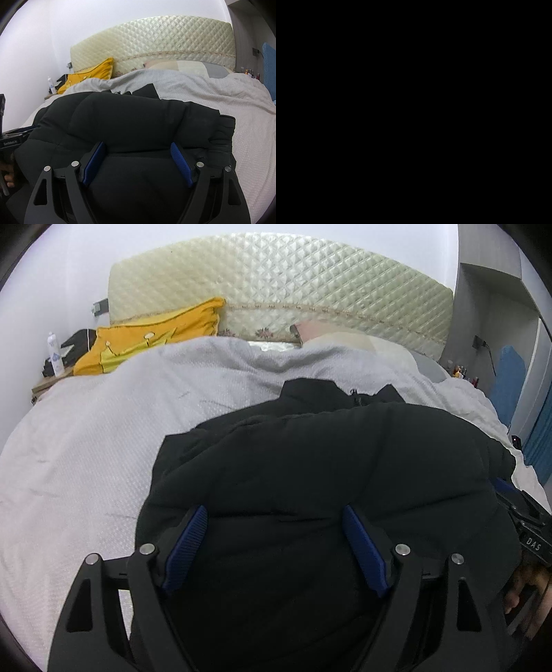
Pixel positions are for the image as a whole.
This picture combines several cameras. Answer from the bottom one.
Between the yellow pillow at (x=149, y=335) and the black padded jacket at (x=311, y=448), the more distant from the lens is the yellow pillow.
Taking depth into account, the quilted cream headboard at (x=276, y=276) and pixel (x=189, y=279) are 344 millimeters apart.
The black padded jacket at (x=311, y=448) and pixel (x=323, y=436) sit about 12 millimeters from each other.
